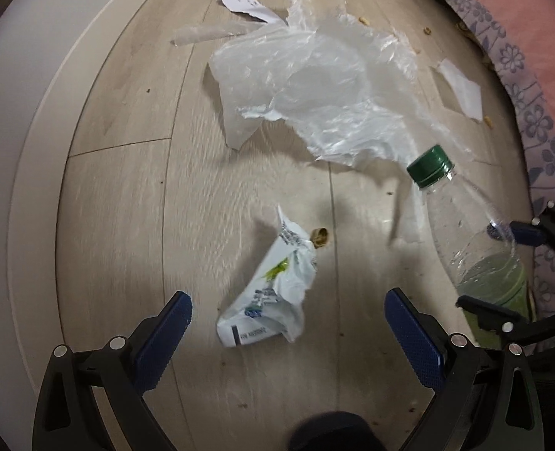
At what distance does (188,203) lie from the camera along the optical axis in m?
0.215

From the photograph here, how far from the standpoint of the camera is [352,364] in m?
0.202

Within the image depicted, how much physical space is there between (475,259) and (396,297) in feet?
0.273

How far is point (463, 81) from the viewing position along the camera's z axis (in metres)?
0.267

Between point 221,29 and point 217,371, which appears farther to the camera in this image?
point 221,29

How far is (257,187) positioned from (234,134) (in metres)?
0.058

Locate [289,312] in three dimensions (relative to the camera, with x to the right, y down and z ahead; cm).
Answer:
(0.9, 7.3, 19.1)

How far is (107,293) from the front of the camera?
193 mm

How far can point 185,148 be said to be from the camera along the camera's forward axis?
0.223 metres

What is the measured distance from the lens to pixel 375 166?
0.771 feet

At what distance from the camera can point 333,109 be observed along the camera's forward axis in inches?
8.07

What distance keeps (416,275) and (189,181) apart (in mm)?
253

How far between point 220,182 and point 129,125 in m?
0.142

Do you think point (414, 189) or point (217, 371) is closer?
point (217, 371)

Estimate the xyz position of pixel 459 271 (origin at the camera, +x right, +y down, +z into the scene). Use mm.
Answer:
(125, 32, 126)

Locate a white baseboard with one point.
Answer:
(27, 167)

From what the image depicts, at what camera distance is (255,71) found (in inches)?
8.05
